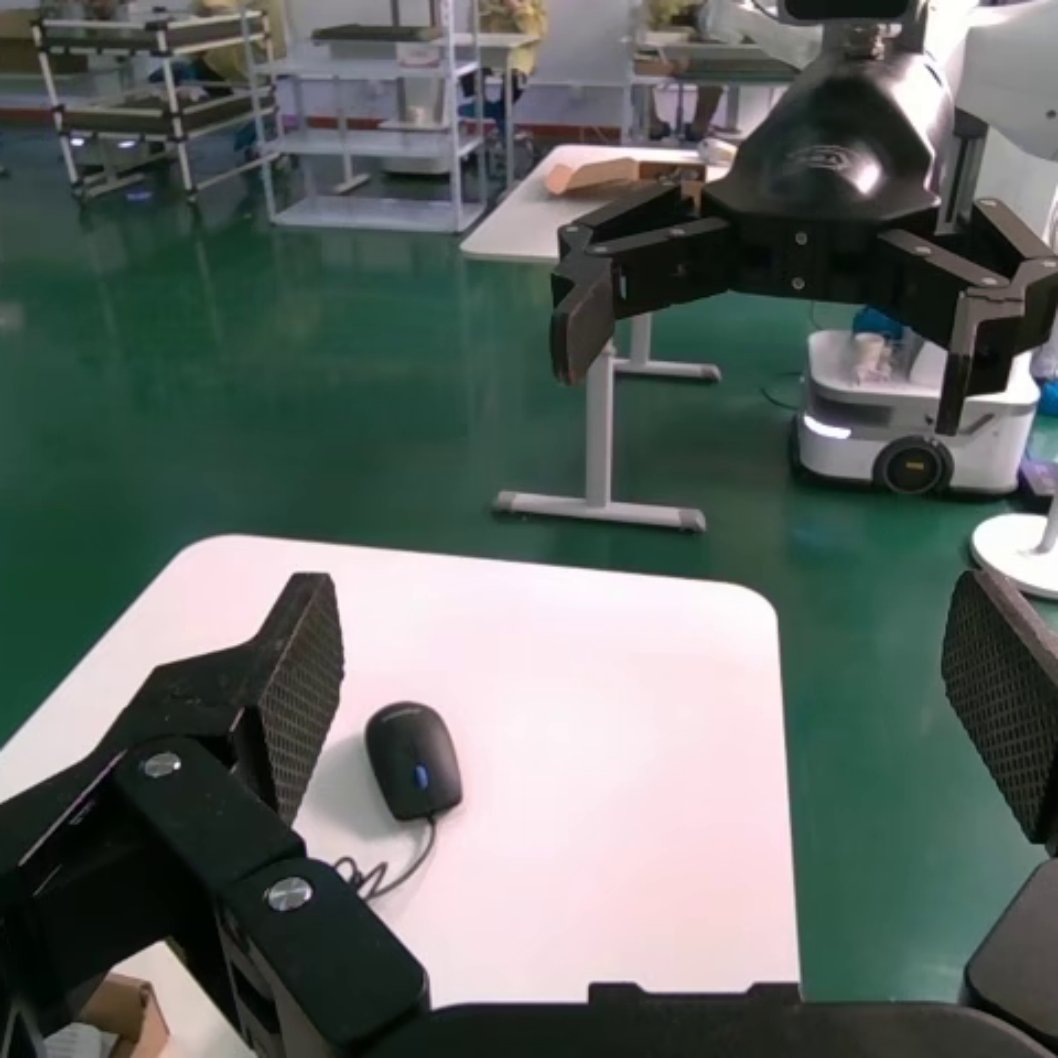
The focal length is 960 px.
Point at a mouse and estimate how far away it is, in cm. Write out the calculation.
Position in the image: (408, 737)
Edge pixels: (395, 703), (432, 816)
Size in the image = sqrt((432 - 395)^2 + (816 - 703)^2) = 119 px
Actual size: about 8.0 cm
Distance = focal length * actual size / size in the image = 960 * 8.0 / 119 = 64.5 cm
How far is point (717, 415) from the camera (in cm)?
258.1
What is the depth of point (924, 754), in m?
1.58
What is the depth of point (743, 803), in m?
0.66
